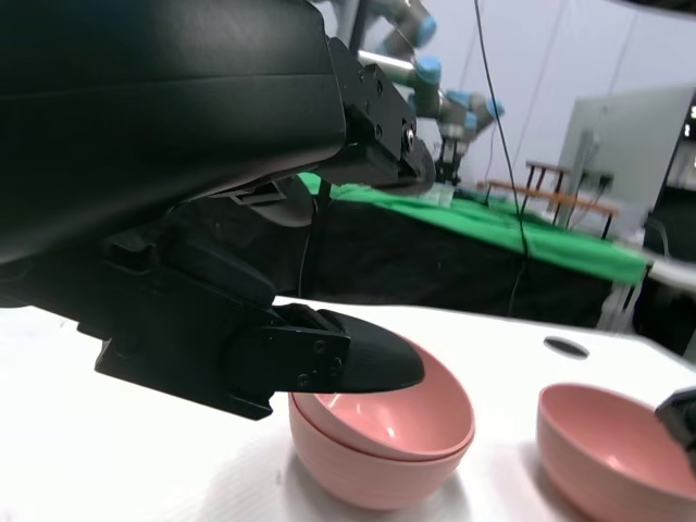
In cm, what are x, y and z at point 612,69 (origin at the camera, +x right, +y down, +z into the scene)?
(128.5, -95.4, 211.9)

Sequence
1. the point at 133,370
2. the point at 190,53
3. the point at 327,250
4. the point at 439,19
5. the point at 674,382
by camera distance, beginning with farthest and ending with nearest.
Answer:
the point at 439,19 → the point at 327,250 → the point at 674,382 → the point at 133,370 → the point at 190,53

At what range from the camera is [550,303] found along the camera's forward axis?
102.6 centimetres

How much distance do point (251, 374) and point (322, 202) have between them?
2.620 feet

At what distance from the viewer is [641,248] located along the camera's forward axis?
1.547 m

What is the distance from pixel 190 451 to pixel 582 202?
1142 mm

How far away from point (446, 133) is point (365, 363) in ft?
4.292

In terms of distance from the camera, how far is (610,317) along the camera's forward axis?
1064 mm

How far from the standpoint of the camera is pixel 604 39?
207.4 centimetres

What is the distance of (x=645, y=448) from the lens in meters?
0.325

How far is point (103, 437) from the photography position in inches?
10.57

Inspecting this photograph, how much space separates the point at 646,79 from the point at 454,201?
169.9cm

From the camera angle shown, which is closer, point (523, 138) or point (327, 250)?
point (327, 250)

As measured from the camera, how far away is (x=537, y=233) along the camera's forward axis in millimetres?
1037

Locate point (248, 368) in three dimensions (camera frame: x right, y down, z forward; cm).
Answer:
(-2.5, 2.5, 10.1)

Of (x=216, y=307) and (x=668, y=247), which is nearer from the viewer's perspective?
(x=216, y=307)

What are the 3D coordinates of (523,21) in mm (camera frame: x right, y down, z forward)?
(796, -1127, 2005)

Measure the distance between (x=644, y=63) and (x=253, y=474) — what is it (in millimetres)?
2644

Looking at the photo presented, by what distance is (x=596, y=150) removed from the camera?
154.0 centimetres

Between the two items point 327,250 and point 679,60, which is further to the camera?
point 679,60

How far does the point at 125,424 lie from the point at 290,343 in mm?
240

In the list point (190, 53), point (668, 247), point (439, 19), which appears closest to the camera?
point (190, 53)

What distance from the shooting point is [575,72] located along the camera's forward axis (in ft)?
6.897
